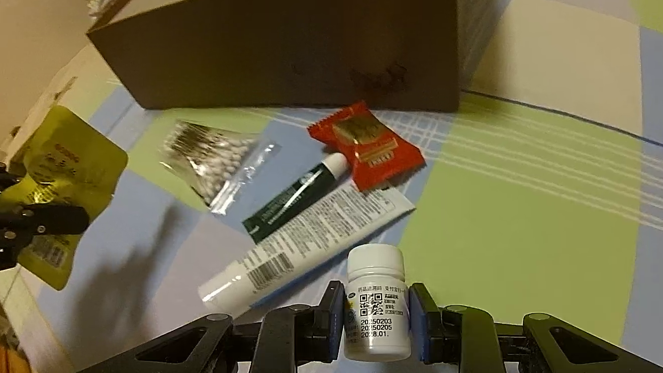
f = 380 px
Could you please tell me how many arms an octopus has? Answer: An octopus has eight arms.
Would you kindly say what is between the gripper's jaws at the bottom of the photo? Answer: A small white bottle with a printed label and a code on it is between the jaws.
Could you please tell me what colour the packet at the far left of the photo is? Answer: The packet at the far left is yellow.
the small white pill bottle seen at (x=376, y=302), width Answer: About 2.1 centimetres across.
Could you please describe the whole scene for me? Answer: Several small items, including two tubes, a clear bag of cotton swabs and a red wrapped packet, lie on a pastel checked cloth with a brown box behind them. A black gripper at the bottom has a small white bottle between its jaws. At the left, another dark gripper has a yellow packet.
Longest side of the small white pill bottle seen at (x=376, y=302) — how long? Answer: 4.3 centimetres or so.
